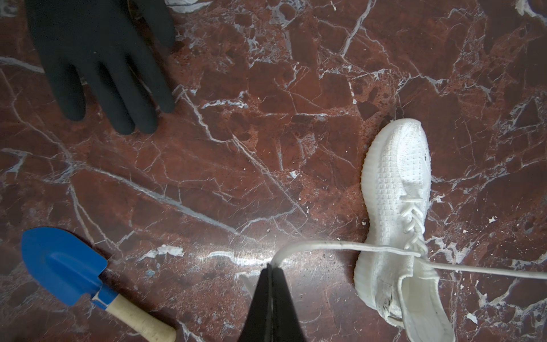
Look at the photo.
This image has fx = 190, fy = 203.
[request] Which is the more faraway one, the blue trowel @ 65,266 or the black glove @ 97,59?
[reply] The blue trowel
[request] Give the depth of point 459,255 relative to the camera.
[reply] 30.3 cm
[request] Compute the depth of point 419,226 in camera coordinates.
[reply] 22.3 cm
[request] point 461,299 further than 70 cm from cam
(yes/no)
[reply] No
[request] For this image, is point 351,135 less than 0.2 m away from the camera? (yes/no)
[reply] No
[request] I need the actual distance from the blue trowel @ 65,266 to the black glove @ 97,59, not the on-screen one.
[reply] 22.3 cm
